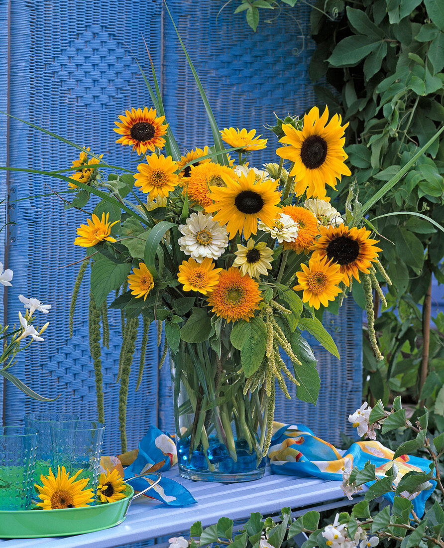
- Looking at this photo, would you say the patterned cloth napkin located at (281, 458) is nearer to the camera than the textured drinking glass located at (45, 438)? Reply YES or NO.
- NO
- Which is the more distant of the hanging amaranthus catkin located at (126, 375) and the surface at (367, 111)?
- Of the hanging amaranthus catkin located at (126, 375) and the surface at (367, 111), the one with the larger depth is the surface at (367, 111).
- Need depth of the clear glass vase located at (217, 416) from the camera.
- The distance between the camera and the clear glass vase located at (217, 416) comes out to 4.4 feet.
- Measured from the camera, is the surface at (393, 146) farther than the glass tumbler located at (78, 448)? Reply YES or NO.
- YES
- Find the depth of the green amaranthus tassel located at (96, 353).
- The camera sees the green amaranthus tassel located at (96, 353) at a depth of 4.5 feet.
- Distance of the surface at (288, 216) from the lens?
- The surface at (288, 216) appears at a camera distance of 4.1 feet.
